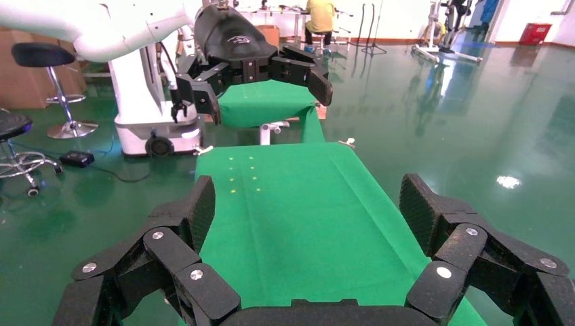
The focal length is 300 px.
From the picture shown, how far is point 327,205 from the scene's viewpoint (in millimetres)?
847

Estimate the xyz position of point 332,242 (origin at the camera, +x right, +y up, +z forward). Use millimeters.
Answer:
(107, -189, 732)

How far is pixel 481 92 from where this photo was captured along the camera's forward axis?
131.70 inches

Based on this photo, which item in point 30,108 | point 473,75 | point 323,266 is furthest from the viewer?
point 473,75

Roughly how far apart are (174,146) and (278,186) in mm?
1393

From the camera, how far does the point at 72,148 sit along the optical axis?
83.63 inches

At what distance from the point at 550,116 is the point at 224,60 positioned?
363.6cm

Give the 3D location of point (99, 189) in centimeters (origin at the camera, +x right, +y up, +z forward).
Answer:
(-112.2, -13.9, 173.2)

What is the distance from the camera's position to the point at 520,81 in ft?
11.871

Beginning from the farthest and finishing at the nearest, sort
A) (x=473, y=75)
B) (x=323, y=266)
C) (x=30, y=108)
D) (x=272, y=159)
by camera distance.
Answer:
1. (x=473, y=75)
2. (x=30, y=108)
3. (x=272, y=159)
4. (x=323, y=266)

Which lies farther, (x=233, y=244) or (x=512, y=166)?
(x=512, y=166)

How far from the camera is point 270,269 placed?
0.667 m

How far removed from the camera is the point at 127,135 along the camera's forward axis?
1.951 meters

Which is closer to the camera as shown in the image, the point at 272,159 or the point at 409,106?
the point at 272,159

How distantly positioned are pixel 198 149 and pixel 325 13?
3.216 meters

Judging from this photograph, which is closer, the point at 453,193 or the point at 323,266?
the point at 323,266

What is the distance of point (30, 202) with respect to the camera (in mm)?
1630

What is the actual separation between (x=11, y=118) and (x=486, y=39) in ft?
21.863

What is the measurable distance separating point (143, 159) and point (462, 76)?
3859 millimetres

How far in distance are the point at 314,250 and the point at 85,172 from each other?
180.2 centimetres

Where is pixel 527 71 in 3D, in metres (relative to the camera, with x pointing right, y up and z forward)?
(3.215, 1.276, 3.948)

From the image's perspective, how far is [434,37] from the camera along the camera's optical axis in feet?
15.509

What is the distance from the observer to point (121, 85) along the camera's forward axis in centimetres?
181.4
